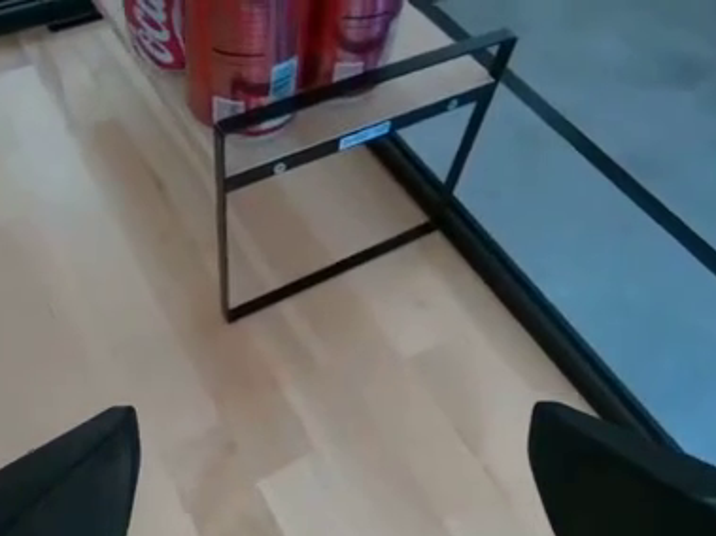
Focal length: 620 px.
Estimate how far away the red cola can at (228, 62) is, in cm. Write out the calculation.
True size ≈ 5.8 cm
Edge pixels: (187, 62), (299, 62)
Size in pixels = 299 - 187 = 112 px
Distance = focal length · true size / size in pixels = 620 · 5.8 / 112 = 32.1 cm
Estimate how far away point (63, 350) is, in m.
0.444
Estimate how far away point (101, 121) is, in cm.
56.9
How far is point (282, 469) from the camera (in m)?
0.408
